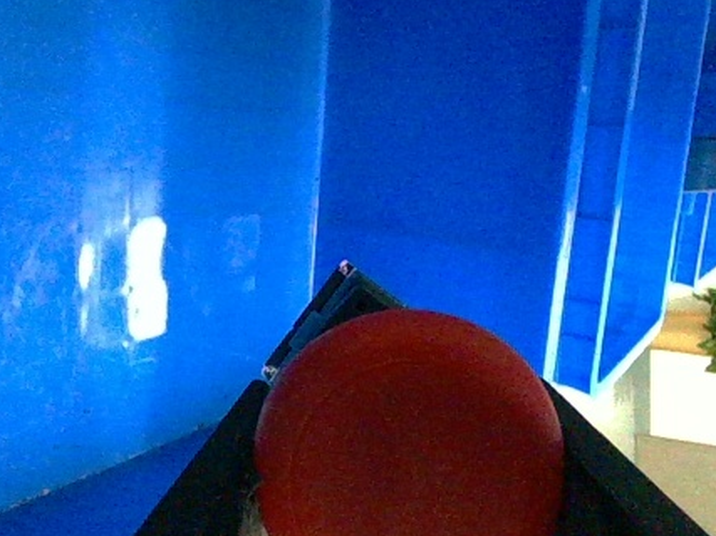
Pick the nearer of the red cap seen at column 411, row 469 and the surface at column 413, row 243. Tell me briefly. The red cap seen at column 411, row 469 is the nearer one.
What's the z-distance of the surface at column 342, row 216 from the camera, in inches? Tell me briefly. Approximately 16.2 in.
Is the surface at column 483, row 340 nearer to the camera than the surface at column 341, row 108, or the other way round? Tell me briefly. The surface at column 483, row 340 is closer to the camera.
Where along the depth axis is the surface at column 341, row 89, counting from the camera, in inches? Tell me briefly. The camera is 15.8 in from the surface at column 341, row 89.
